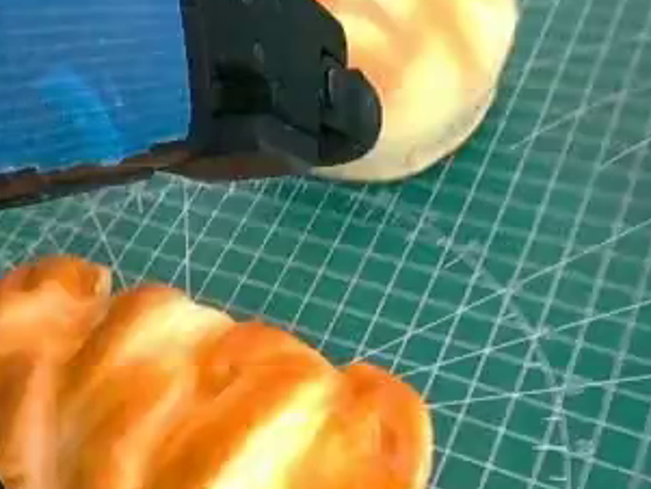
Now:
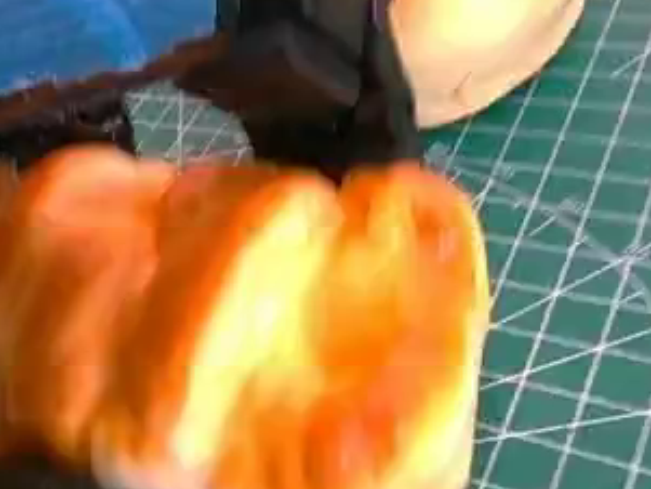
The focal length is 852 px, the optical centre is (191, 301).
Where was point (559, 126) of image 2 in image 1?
[469, 187]
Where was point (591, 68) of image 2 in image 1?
[495, 142]
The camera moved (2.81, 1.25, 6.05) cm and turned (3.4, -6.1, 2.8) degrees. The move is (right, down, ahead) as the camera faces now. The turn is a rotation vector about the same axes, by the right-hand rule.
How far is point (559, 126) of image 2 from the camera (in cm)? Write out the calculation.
Same point in image 1: (469, 187)
Lens distortion: small
Corrected for the turn = (469, 187) rotated by (-3.4, 6.1, -2.8) degrees = (566, 218)
Parallax in y = 218 - 126 = 92 px
Pixels from centre = 218 - 301 = -83 px
Depth = (focal length * move down - pixels from centre * move ahead) / parallax = (852 * 1.25 - (-83) * 6.05) / 92 = (1065 - (-502.15)) / 92 = 1567.15 / 92 = 17.0 cm
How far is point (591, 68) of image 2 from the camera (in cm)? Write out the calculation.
Same point in image 1: (495, 142)
Lens distortion: small
Corrected for the turn = (495, 142) rotated by (-3.4, 6.1, -2.8) degrees = (591, 171)
Parallax in y = 171 - 68 = 103 px
Pixels from centre = 171 - 301 = -130 px
Depth = (focal length * move down - pixels from centre * move ahead) / parallax = (852 * 1.25 - (-130) * 6.05) / 103 = (1065 - (-786.5)) / 103 = 1851.5 / 103 = 18.0 cm
